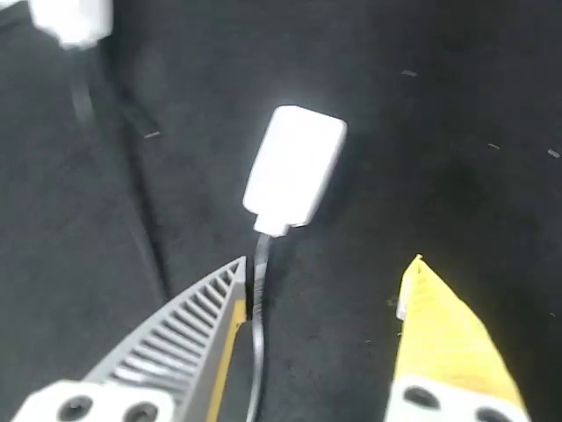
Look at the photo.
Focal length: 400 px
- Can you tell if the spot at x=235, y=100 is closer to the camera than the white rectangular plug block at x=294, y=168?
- Nope.
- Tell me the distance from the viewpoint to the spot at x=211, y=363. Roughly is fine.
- 90 mm.
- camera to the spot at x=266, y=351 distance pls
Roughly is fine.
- 193 mm.
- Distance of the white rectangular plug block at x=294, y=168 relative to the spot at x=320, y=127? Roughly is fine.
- 21 mm.
